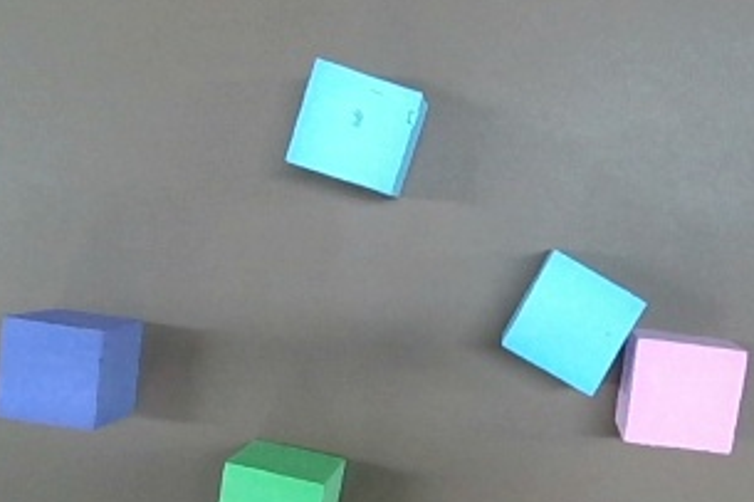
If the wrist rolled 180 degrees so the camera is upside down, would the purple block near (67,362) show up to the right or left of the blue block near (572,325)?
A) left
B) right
B) right
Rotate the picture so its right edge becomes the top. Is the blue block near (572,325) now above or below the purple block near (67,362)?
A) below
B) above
B) above
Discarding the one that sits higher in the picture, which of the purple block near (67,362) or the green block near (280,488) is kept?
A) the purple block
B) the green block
B) the green block
